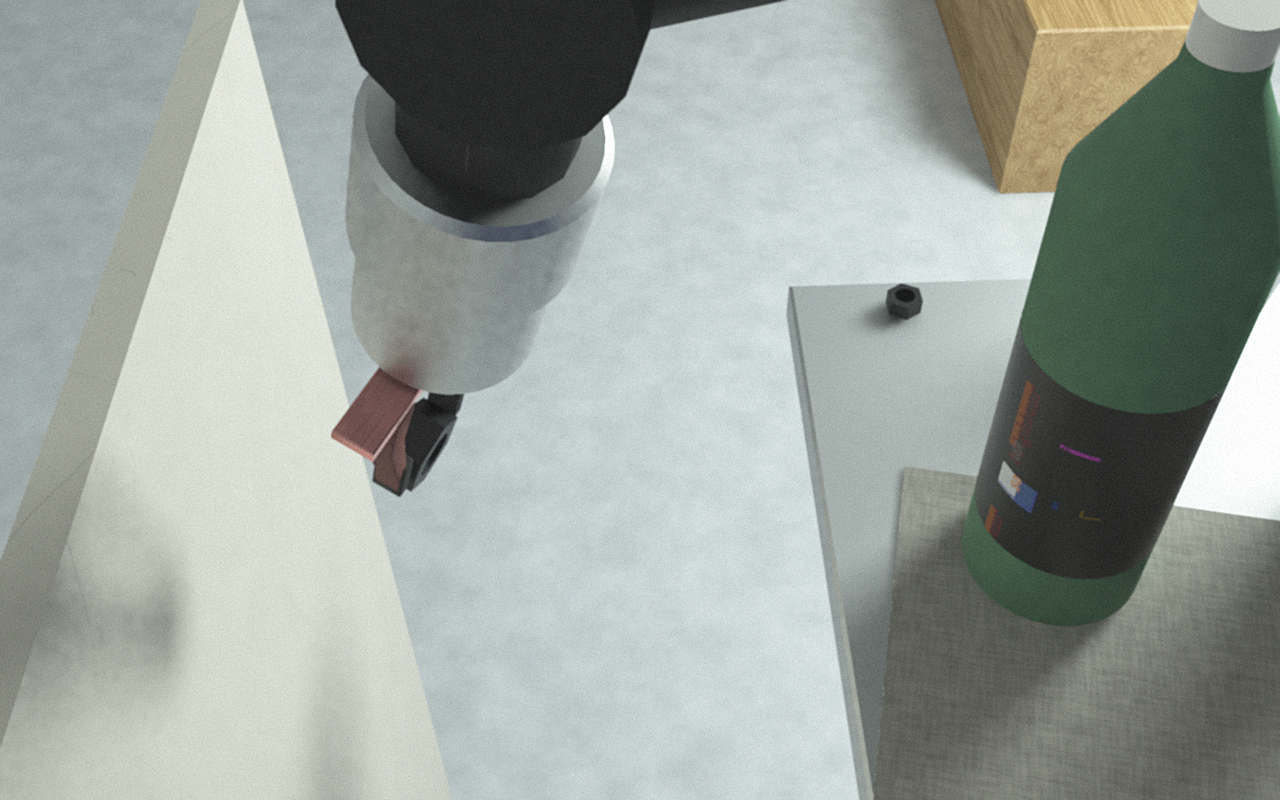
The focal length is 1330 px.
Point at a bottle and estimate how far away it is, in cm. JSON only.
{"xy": [1132, 325], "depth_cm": 50.3}
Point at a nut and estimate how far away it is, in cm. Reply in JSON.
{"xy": [907, 296], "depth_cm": 80.3}
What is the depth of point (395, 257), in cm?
37.3
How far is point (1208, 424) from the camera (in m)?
0.560
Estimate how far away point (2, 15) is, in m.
2.711
